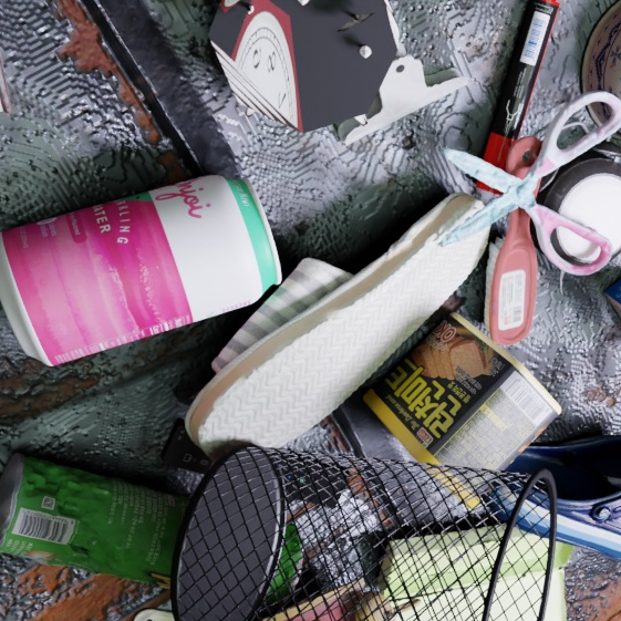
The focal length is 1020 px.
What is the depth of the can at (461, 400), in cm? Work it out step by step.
Endpoints: (412, 349), (515, 459)
Actual size ≈ 11.5 cm
Size in the image = √((515 - 412)² + (459 - 349)²) = 151 px
Distance = focal length × actual size / size in the image = 1020 × 11.5 / 151 = 77.7 cm
